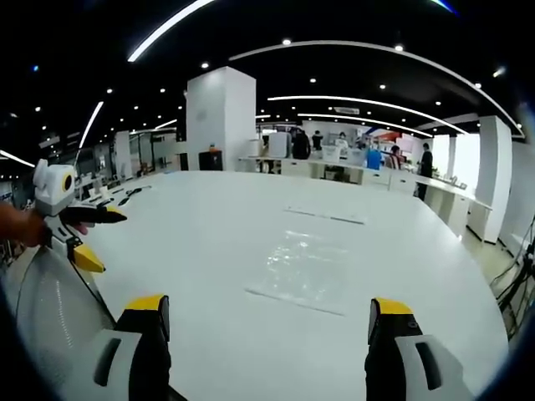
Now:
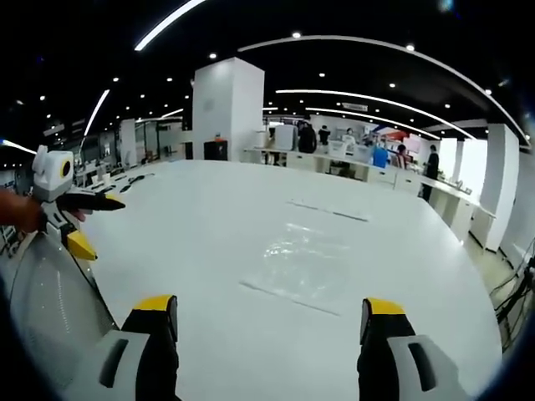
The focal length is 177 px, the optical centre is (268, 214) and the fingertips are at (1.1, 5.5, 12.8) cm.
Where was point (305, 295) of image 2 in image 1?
[308, 298]
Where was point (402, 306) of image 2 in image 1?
[408, 305]
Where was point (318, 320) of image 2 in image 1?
[323, 322]
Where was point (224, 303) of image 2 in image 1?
[228, 310]
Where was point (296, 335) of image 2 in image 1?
[302, 337]
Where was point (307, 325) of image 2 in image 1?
[312, 327]
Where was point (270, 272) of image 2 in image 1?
[273, 279]
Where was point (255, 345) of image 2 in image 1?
[262, 348]
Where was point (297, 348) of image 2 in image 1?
[304, 350]
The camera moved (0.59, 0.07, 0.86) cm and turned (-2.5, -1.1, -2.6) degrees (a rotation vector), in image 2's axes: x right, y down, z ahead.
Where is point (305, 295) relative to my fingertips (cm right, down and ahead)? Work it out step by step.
Same point in image 1: (308, 298)
Lens distortion: small
Corrected for the turn = (308, 298) rotated by (2.5, 1.1, 2.6) degrees = (307, 291)
Disparity in y = 291 - 295 = -4 px, too small to triangulate
Estimated depth ~ 25.3 cm
Right of the camera ~ 5.8 cm
Down from the camera ~ 12.7 cm
From the fingertips = (right, down, depth) - fingertips = (5.8, 12.7, 25.3) - (1.1, 5.5, 12.8) = (4.7, 7.2, 12.5) cm
Between the fingers? no
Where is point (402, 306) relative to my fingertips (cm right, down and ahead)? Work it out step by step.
Same point in image 1: (408, 305)
Lens distortion: too large to triangulate
Estimated depth ~ 20.6 cm
Right of the camera ~ 23.0 cm
Down from the camera ~ 15.7 cm
From the fingertips = (right, down, depth) - fingertips = (23.0, 15.7, 20.6) - (1.1, 5.5, 12.8) = (21.9, 10.2, 7.8) cm
Between the fingers? no
